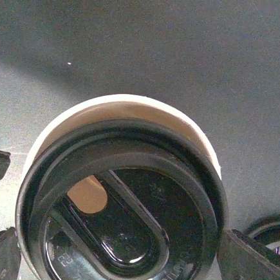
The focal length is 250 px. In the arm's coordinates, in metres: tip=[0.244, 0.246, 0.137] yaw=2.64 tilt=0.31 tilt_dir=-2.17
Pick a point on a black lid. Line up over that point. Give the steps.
Black lid: pixel (120, 213)
Spot straight below the gripper: (118, 240)
Gap right in the image ~ 0.001 m
Gap up in the image ~ 0.011 m
Image right, in the arm's axes = (cos(yaw), sin(yaw)) = (cos(2.64), sin(2.64)) = (-0.877, 0.481)
Image up, in the arm's axes = (-sin(yaw), cos(yaw)) = (-0.481, -0.877)
Move = gap right * image right + gap up * image up = 0.001 * (-0.877, 0.481) + 0.011 * (-0.481, -0.877) = (-0.006, -0.009) m
New position = tip + move = (0.244, 0.246) + (-0.006, -0.009) = (0.238, 0.237) m
Distance to move = sqrt((-0.006)**2 + (-0.009)**2) = 0.011 m
Lined up to begin with (within 0.02 m)? 0.011 < 0.02, so yes
